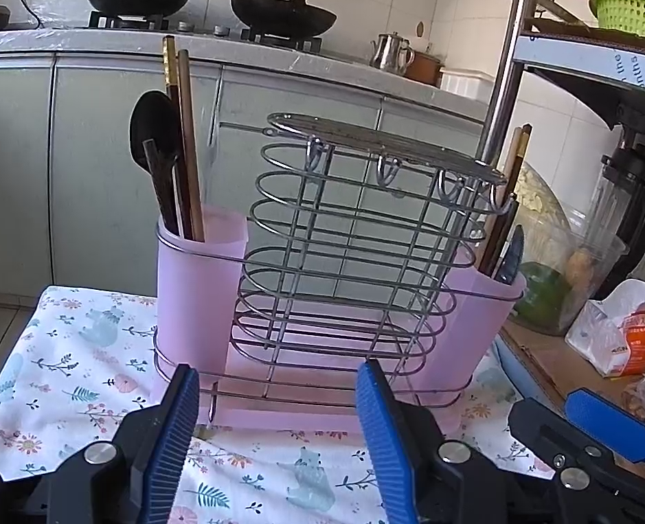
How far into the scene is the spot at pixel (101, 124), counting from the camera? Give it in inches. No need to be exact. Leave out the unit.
33

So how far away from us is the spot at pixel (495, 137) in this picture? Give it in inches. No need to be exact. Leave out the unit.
23

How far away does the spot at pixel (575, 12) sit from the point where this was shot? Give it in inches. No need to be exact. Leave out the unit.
31

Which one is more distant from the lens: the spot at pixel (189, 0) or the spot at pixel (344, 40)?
spot at pixel (344, 40)

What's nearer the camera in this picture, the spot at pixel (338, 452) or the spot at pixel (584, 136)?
spot at pixel (338, 452)

